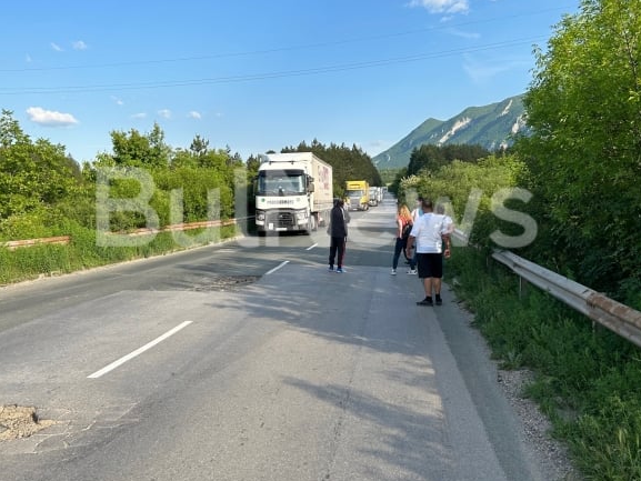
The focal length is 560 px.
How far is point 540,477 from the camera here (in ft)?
12.0

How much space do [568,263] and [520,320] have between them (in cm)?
162

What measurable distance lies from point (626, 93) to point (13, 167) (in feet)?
56.9

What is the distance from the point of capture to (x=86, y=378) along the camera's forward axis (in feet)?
18.8

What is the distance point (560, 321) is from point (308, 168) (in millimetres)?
21971

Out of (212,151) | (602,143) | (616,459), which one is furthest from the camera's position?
(212,151)

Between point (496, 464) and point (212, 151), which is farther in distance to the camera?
point (212, 151)

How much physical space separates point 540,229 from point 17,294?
1027cm

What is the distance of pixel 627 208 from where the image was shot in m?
5.62

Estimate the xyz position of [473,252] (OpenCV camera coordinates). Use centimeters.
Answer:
(340, 26, 1246)

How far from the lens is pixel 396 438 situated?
4.25 meters

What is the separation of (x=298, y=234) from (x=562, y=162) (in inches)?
897

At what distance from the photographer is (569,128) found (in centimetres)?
639

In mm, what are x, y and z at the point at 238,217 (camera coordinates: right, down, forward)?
(-4826, -1395, 32670)

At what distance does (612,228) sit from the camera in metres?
6.36

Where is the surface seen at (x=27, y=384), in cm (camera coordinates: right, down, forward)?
(-287, 141, 554)

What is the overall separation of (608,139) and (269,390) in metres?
4.37

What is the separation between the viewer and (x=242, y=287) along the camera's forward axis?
1191 cm

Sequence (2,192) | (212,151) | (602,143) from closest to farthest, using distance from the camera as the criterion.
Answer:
(602,143)
(2,192)
(212,151)

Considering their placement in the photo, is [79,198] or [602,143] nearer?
[602,143]

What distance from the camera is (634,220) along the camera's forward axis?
567 centimetres

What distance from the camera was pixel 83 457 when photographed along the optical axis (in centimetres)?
396

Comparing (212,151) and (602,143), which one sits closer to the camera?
(602,143)
